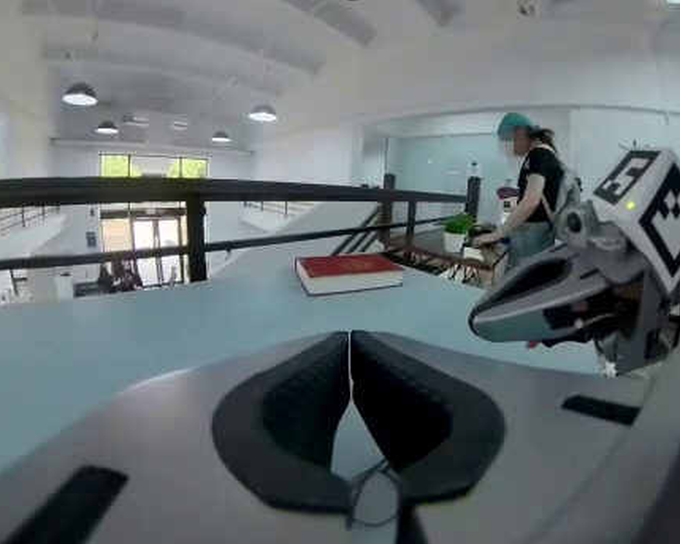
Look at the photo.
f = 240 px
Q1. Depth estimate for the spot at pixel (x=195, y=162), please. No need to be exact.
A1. 219 inches

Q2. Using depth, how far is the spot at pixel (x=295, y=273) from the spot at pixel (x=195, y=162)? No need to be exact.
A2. 269 inches

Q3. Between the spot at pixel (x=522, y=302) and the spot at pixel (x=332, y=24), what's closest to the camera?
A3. the spot at pixel (x=522, y=302)

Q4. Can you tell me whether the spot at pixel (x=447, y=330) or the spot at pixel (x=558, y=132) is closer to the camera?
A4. the spot at pixel (x=447, y=330)

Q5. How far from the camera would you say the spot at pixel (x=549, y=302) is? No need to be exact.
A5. 5 inches

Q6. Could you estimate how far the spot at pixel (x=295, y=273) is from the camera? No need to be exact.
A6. 29 inches

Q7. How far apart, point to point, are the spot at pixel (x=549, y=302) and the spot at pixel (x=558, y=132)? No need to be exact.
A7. 170 inches

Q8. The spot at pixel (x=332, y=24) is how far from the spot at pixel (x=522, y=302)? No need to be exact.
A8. 185 inches

